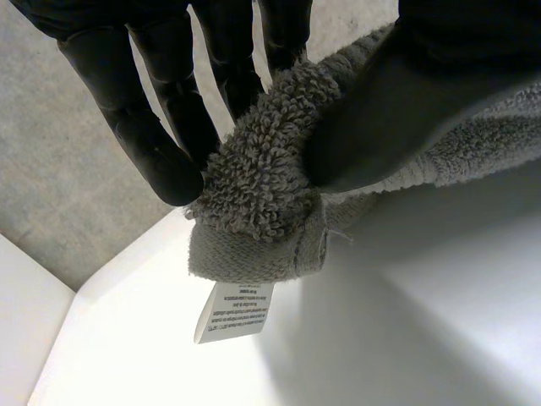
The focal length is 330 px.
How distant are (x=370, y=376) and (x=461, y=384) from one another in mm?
45

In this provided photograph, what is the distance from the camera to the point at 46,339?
0.497m

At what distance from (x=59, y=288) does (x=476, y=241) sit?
668mm

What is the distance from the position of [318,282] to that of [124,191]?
0.501 metres

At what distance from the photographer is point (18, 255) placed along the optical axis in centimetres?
57.6

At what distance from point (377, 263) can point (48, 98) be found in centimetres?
59.7

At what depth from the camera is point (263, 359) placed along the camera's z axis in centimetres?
23.4

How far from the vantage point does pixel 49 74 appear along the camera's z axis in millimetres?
548

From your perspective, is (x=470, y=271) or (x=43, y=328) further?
(x=43, y=328)

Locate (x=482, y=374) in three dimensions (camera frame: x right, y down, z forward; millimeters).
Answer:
(98, 78, 152)

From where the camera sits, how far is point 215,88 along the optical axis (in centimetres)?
63.4

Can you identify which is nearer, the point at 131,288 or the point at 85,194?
the point at 131,288

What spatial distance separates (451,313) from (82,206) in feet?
2.077

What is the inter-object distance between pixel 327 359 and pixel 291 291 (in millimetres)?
72

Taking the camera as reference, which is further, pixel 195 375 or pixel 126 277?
pixel 126 277

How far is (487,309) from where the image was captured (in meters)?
0.171

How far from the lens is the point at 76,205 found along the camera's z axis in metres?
0.615

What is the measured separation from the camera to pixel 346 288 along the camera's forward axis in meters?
0.237

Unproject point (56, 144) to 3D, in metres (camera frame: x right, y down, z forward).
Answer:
(-0.378, -0.108, 0.578)

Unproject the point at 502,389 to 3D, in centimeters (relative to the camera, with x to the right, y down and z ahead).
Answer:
(10.1, 8.1, 14.4)

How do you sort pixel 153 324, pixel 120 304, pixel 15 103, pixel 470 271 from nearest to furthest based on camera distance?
pixel 470 271
pixel 153 324
pixel 120 304
pixel 15 103

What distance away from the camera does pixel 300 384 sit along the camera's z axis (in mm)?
201

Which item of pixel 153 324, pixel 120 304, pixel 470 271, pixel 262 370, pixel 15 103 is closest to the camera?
pixel 470 271
